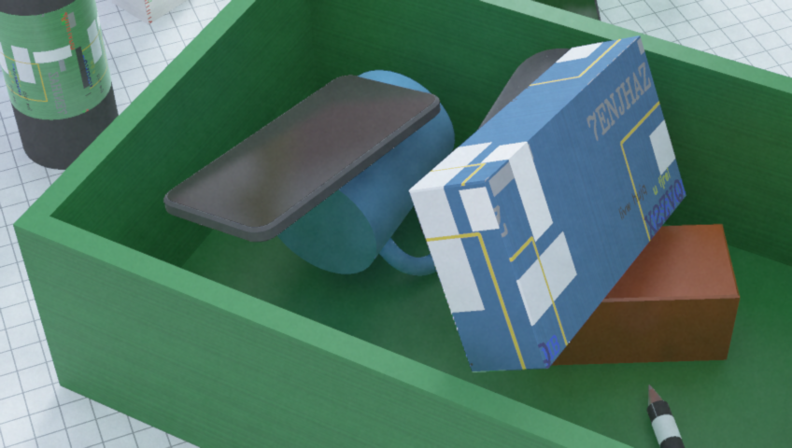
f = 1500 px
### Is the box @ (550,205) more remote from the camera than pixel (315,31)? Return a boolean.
False

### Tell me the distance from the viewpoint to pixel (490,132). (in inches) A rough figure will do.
26 inches.

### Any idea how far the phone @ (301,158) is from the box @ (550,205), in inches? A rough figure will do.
6 inches.

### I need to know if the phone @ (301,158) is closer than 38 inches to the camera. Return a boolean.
True

